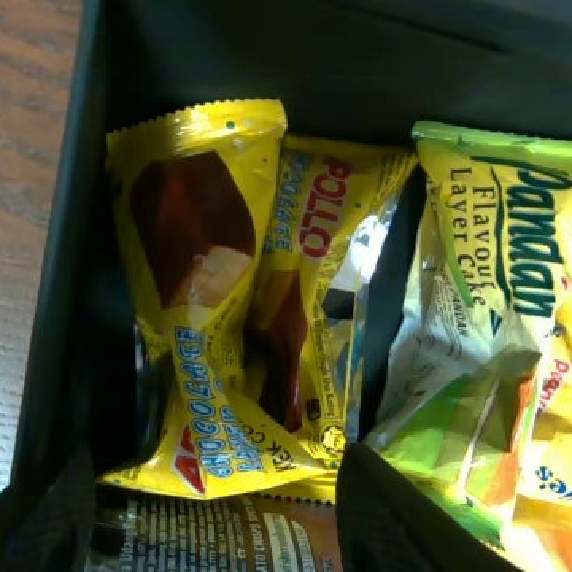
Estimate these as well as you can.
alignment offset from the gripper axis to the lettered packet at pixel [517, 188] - 3.1 inches right; 1.5 inches up
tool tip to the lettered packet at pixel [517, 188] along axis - 2.3 inches
